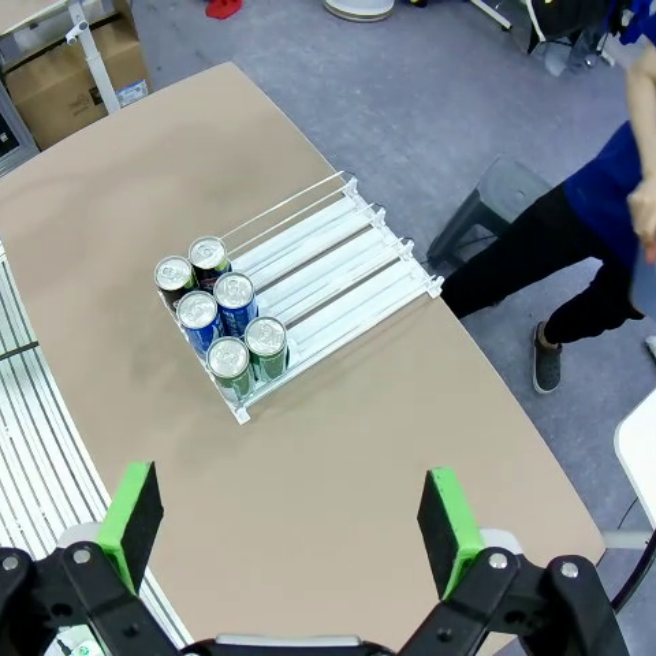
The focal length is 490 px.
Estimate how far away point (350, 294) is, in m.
0.76
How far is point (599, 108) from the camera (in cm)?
211.2
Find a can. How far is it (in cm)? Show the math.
Position in the image: (196, 310)
Edges: (185, 330), (218, 314)
Apparent span = √((218 - 185)² + (330 - 314)²) = 37 px
Real span ≈ 4.6 cm
Distance = focal length · real span / apparent span = 490 · 4.6 / 37 = 60.9 cm
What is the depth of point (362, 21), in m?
2.23
